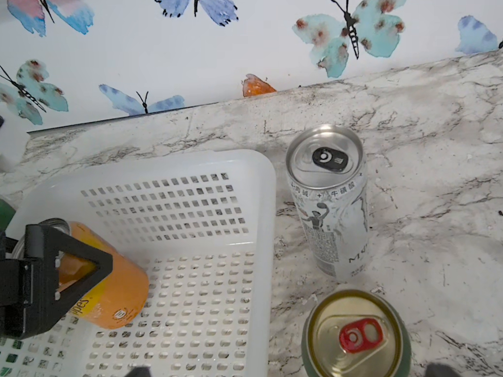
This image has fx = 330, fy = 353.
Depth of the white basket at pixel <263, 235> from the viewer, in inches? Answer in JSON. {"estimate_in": 9.7}
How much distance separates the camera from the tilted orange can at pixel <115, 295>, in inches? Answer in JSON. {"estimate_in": 11.8}
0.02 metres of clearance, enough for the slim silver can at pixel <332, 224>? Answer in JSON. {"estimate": false}
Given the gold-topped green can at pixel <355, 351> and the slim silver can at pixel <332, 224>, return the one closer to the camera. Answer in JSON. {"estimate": "gold-topped green can"}
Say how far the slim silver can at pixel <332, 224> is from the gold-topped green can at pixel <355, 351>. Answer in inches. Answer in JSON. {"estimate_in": 3.2}
